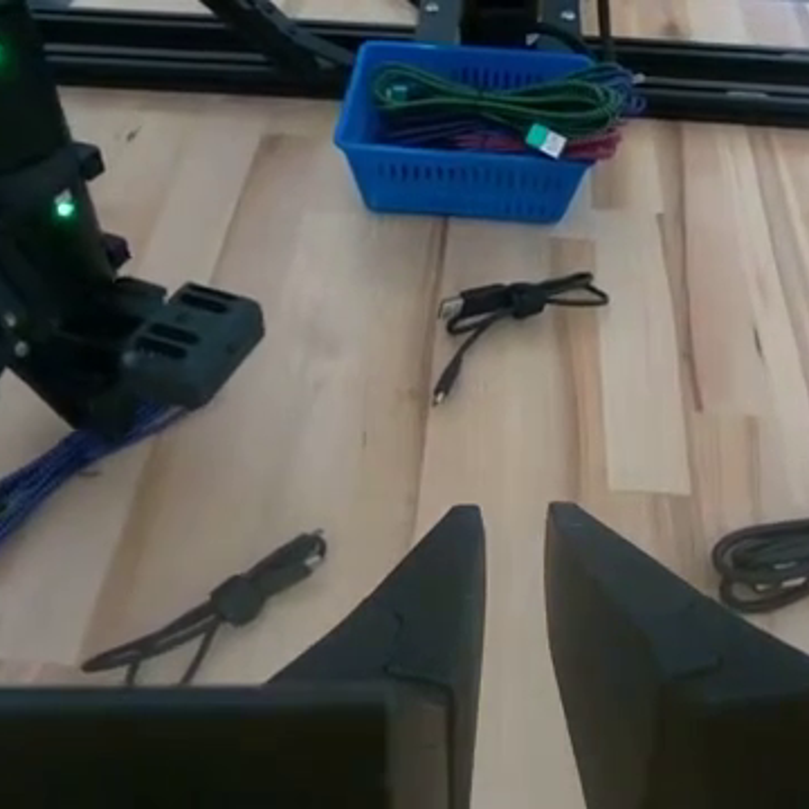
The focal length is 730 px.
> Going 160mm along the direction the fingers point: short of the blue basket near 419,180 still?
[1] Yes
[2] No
1
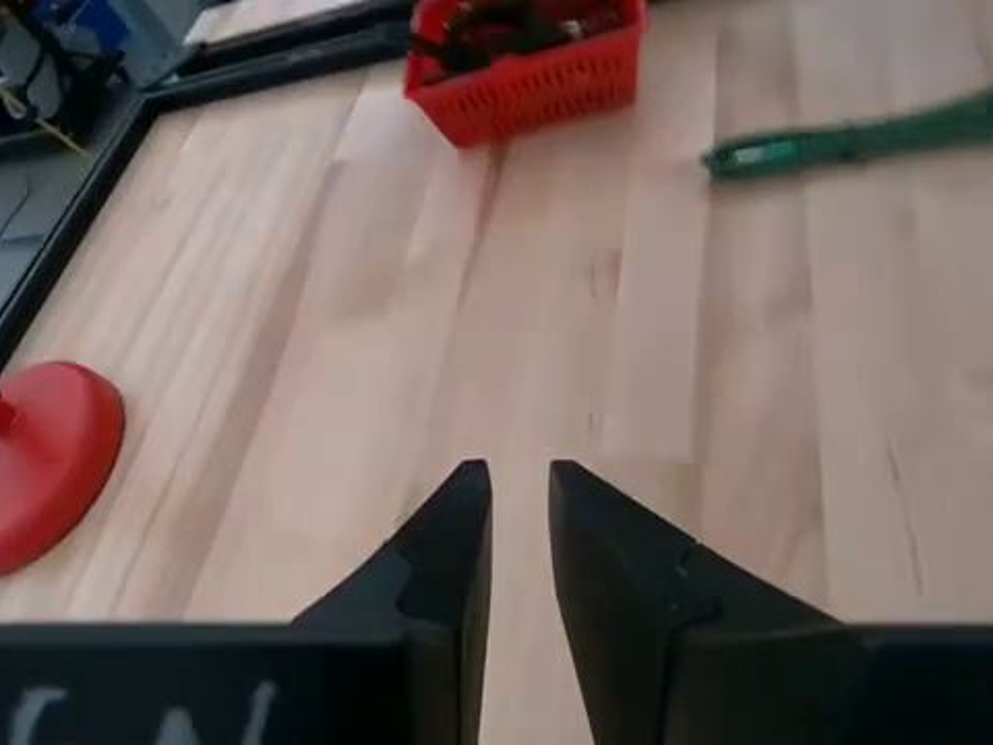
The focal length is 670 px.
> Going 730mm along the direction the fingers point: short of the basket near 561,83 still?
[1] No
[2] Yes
1
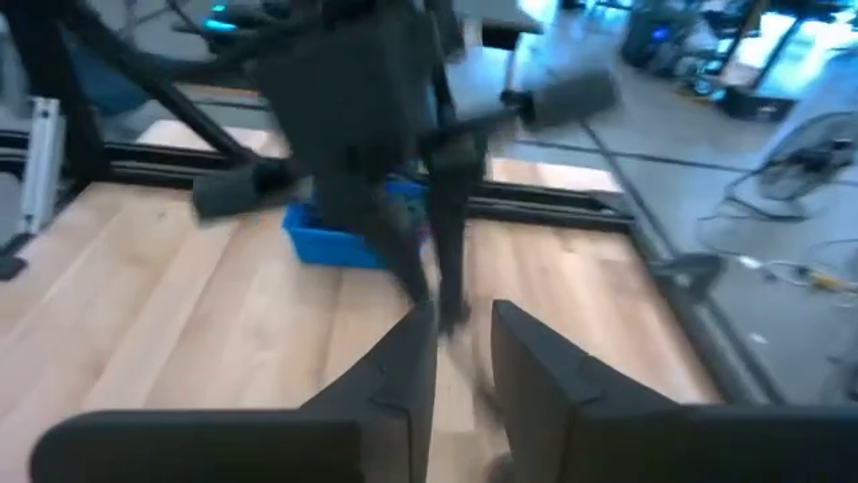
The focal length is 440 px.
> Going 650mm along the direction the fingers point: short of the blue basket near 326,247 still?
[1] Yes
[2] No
2
